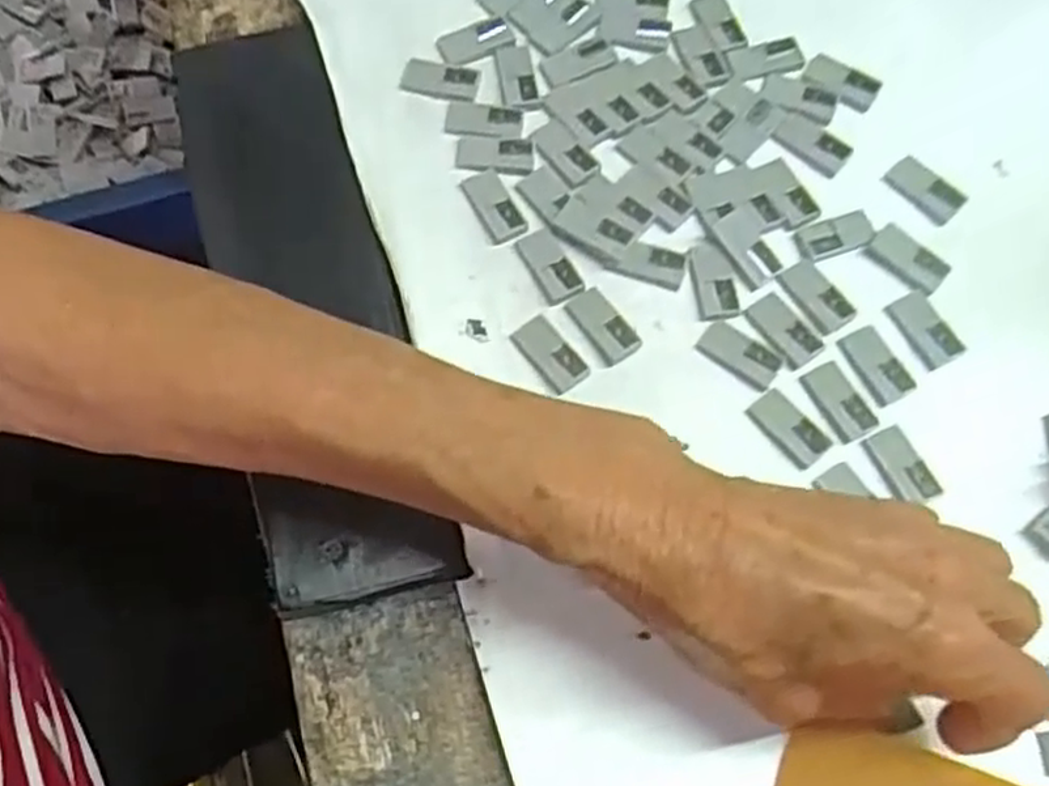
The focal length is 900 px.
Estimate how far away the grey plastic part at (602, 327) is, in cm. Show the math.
Edges: (578, 292), (627, 357)
True size ≈ 2.8 cm
Apparent size = √((627 - 578)² + (357 - 292)²) = 81 px
Depth = focal length · true size / apparent size = 900 · 2.8 / 81 = 31.1 cm
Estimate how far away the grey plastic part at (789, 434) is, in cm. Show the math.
Edges: (757, 397), (819, 459)
True size ≈ 2.9 cm
Apparent size = √((819 - 757)² + (459 - 397)²) = 88 px
Depth = focal length · true size / apparent size = 900 · 2.9 / 88 = 29.7 cm
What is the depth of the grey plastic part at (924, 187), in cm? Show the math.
Edges: (893, 165), (955, 216)
True size ≈ 2.9 cm
Apparent size = √((955 - 893)² + (216 - 165)²) = 80 px
Depth = focal length · true size / apparent size = 900 · 2.9 / 80 = 32.6 cm
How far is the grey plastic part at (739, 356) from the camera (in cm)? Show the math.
Edges: (704, 329), (775, 377)
True size ≈ 2.9 cm
Apparent size = √((775 - 704)² + (377 - 329)²) = 86 px
Depth = focal length · true size / apparent size = 900 · 2.9 / 86 = 30.3 cm
